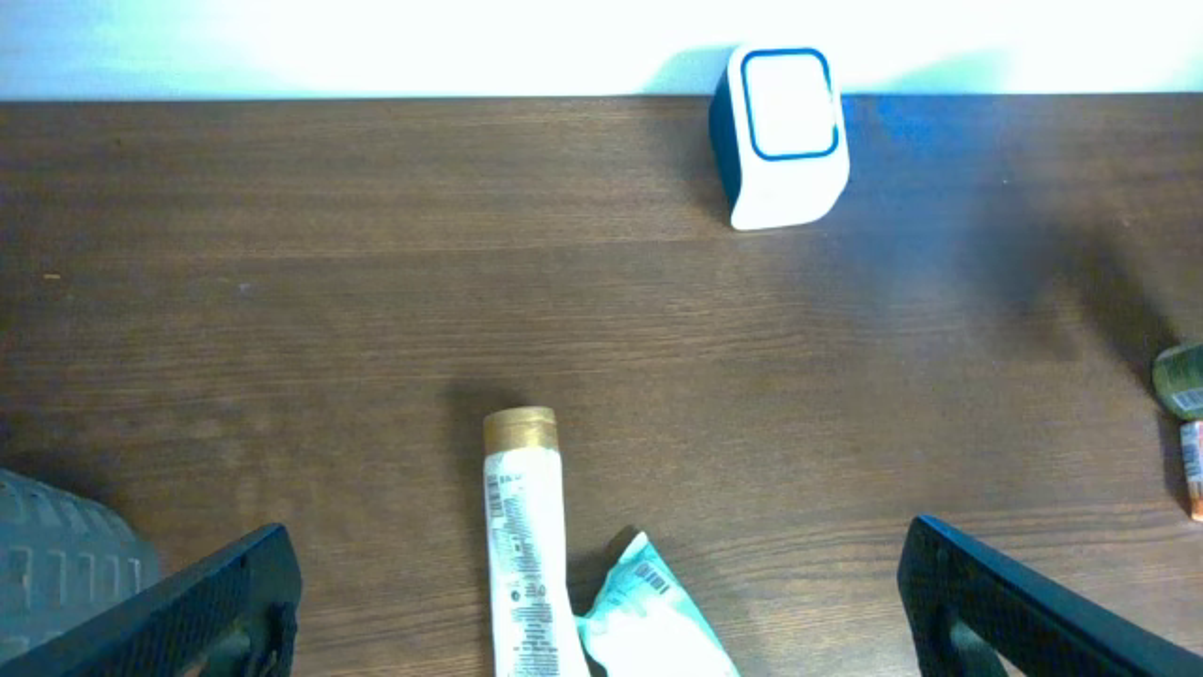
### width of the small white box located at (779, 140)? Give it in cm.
I'd put it at 9.9 cm.

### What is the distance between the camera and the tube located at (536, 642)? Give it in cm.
The tube located at (536, 642) sits about 34.7 cm away.

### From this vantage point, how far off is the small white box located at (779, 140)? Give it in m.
Roughly 0.457 m from the viewpoint.

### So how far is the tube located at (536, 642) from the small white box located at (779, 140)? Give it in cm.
Close to 38.1 cm.

